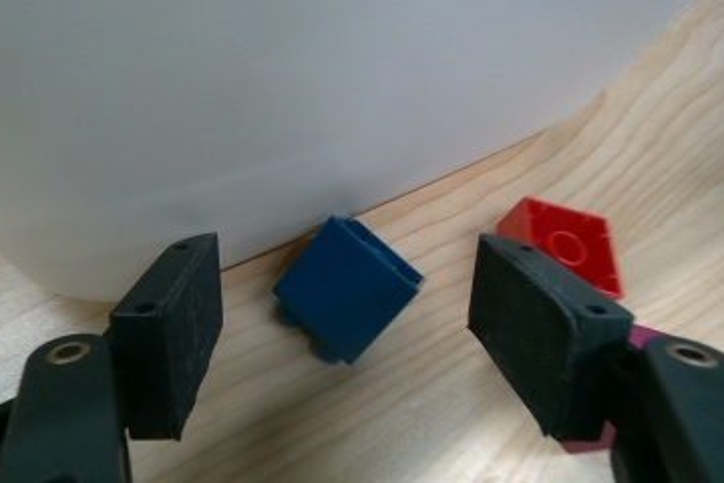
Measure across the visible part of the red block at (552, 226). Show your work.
Actual size ≈ 3.7 cm
Edges: (515, 205), (616, 262)
Apparent size = √((616 − 515)² + (262 − 205)²) = 116 px
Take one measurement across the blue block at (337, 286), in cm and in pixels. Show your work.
Actual size ≈ 3.0 cm
Edges: (302, 253), (383, 329)
Apparent size = √((383 − 302)² + (329 − 253)²) = 111 px
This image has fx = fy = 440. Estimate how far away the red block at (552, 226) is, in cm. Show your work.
Depth = focal length × actual size / apparent size = 440 × 3.7 / 116 = 14.0 cm
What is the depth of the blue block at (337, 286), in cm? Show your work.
Depth = focal length × actual size / apparent size = 440 × 3.0 / 111 = 11.9 cm
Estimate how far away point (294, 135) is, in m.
0.092
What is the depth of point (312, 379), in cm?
13.0
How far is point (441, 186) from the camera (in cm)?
17.7
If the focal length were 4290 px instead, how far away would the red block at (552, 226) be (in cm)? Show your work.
Depth = focal length × actual size / apparent size = 4290 × 3.7 / 116 = 136.8 cm
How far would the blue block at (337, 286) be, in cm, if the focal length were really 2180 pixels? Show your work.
Depth = focal length × actual size / apparent size = 2180 × 3.0 / 111 = 58.9 cm
